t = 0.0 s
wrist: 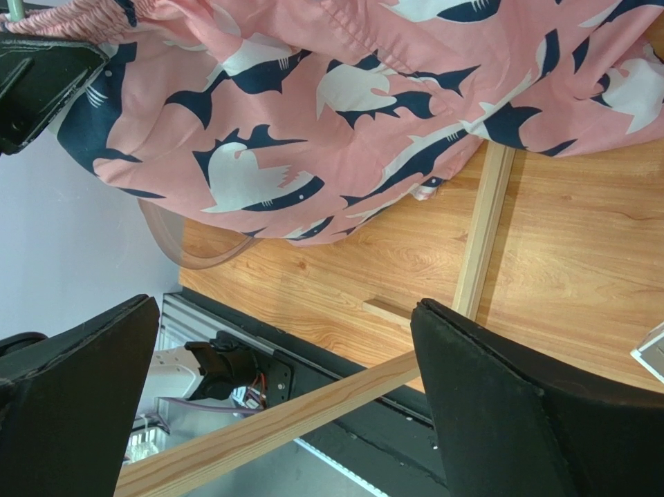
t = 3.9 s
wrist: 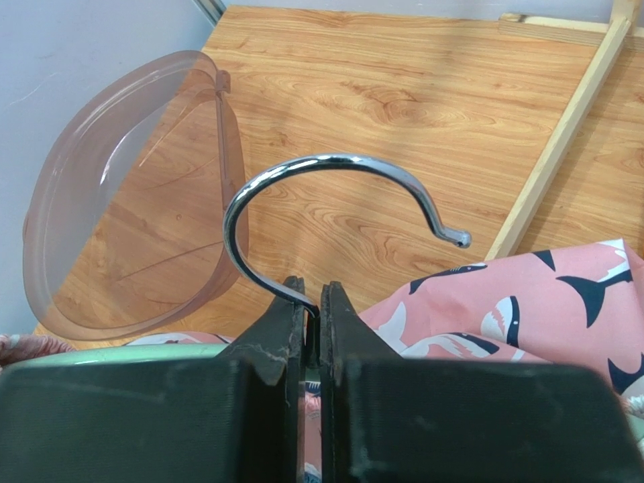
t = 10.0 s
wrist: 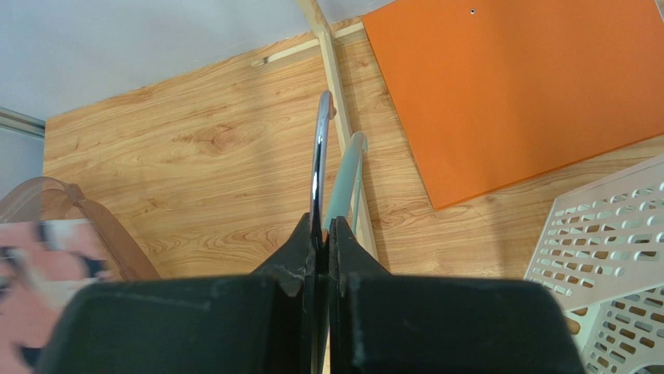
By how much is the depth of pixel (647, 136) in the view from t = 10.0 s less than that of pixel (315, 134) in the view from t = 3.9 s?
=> 23.4 centimetres
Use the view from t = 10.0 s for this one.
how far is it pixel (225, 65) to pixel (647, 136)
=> About 63.7 centimetres
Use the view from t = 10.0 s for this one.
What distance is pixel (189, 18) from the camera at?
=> About 51.1 centimetres
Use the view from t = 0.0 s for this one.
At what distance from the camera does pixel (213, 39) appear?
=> About 22.5 centimetres
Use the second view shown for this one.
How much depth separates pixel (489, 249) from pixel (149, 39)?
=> About 30.7 centimetres
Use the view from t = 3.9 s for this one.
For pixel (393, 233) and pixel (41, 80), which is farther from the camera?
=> Pixel (41, 80)
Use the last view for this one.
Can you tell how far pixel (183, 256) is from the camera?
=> About 57.1 centimetres
